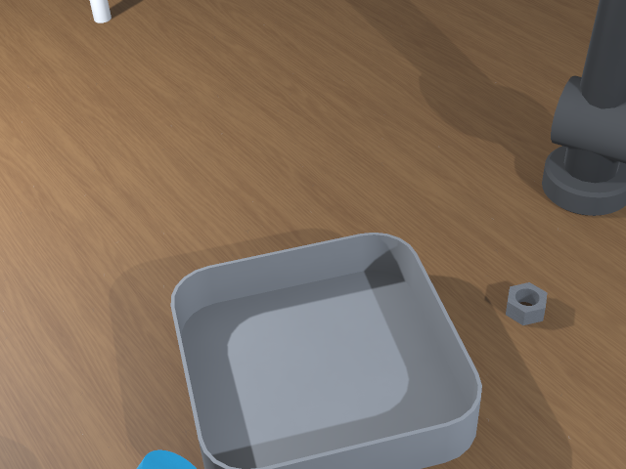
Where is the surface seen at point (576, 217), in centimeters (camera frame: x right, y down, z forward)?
(30.7, -2.0, 108.1)

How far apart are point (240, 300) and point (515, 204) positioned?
353 millimetres

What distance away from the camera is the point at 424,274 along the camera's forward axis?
37.13 inches

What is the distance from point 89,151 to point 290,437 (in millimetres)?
537

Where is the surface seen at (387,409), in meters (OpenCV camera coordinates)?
(0.072, 0.169, 0.886)

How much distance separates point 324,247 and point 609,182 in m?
0.349

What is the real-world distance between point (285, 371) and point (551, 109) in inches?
22.01

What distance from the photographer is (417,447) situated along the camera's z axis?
816 millimetres

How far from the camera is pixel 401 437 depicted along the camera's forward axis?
2.619 ft

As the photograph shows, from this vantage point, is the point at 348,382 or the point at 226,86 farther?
the point at 226,86

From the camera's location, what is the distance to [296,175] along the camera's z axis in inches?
45.69

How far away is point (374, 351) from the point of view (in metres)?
0.940

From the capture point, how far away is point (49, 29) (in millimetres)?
1460

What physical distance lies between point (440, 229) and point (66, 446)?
0.483 metres

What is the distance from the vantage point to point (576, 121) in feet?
3.354

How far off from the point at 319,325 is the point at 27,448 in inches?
12.41

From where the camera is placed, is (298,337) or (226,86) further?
(226,86)

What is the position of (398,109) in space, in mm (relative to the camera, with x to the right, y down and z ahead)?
(116, -170, 1256)

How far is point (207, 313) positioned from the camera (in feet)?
3.242

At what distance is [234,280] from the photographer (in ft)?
3.228
